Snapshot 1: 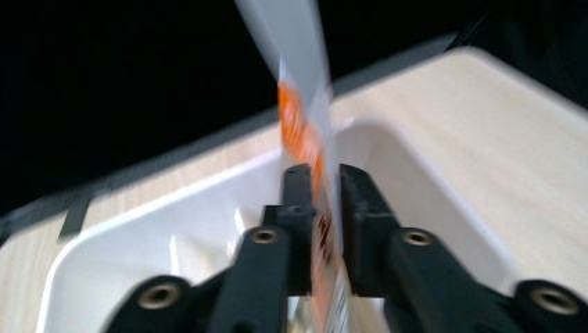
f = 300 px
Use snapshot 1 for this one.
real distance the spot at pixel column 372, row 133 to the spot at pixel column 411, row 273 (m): 0.16
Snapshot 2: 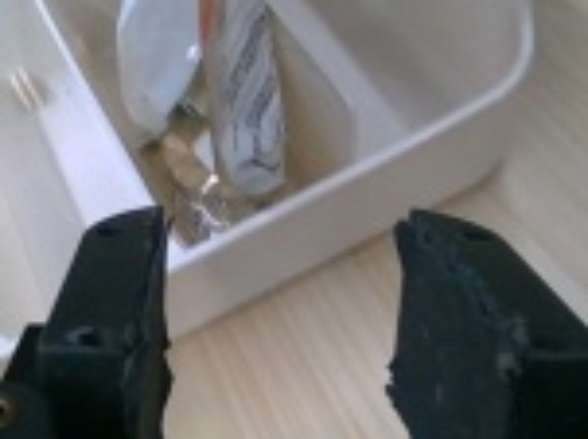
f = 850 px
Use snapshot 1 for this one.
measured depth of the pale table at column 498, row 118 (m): 0.30
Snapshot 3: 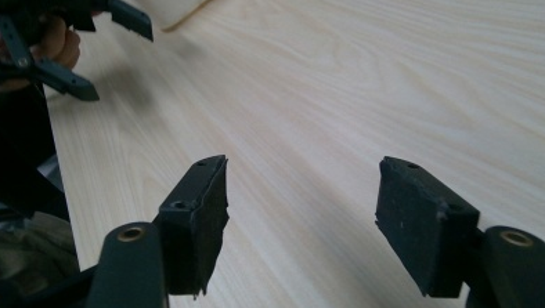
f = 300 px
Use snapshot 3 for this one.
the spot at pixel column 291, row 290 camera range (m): 0.15
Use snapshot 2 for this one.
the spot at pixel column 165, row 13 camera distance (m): 0.23
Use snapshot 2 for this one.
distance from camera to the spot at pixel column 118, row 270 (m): 0.09
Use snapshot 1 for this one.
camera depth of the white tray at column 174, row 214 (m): 0.21
